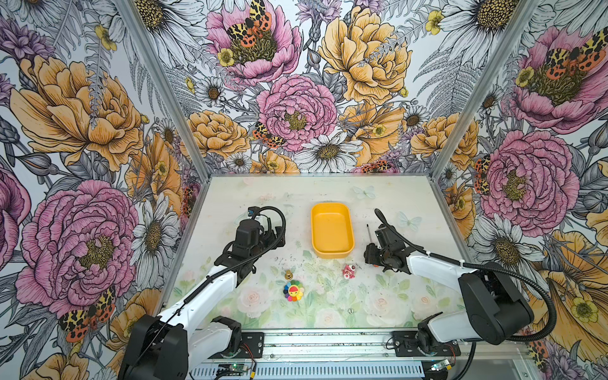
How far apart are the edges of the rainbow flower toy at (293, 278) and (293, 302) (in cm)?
7.8
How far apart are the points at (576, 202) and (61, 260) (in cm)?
125.4
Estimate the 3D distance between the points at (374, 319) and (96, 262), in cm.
83.2
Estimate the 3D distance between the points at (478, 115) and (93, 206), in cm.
132.6
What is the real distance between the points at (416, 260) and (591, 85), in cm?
59.2
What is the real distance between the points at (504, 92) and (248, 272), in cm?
102.9
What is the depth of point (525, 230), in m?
0.76
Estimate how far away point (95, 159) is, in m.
0.63
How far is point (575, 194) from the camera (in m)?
0.61
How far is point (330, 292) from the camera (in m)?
0.86
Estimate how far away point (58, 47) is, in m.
0.54
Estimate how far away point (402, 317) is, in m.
0.81
